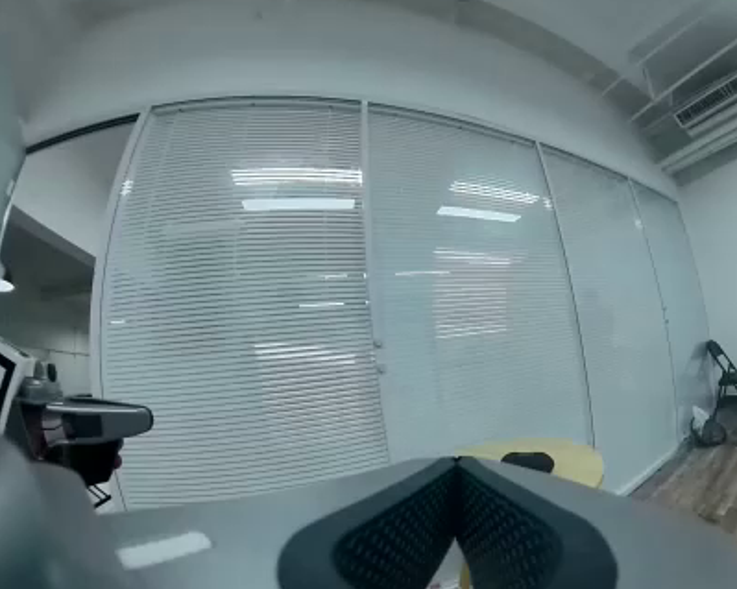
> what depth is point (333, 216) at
123.7 cm
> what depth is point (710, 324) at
151.4 cm
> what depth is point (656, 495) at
87.7 cm
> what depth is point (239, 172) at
123.5 cm
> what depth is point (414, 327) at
115.6 cm
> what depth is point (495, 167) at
145.8 cm
